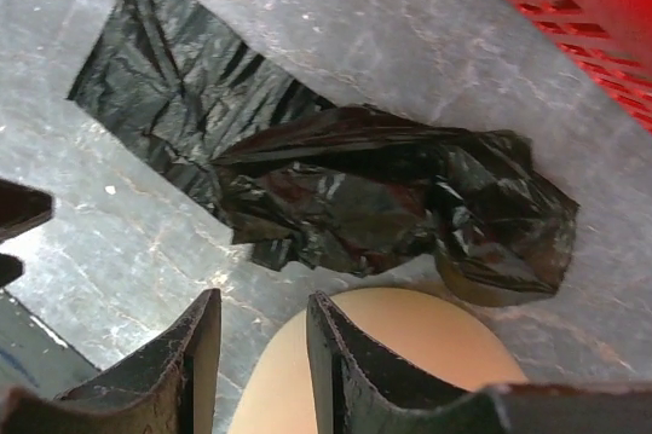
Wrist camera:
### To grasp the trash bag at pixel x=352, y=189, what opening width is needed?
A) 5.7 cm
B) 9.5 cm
B

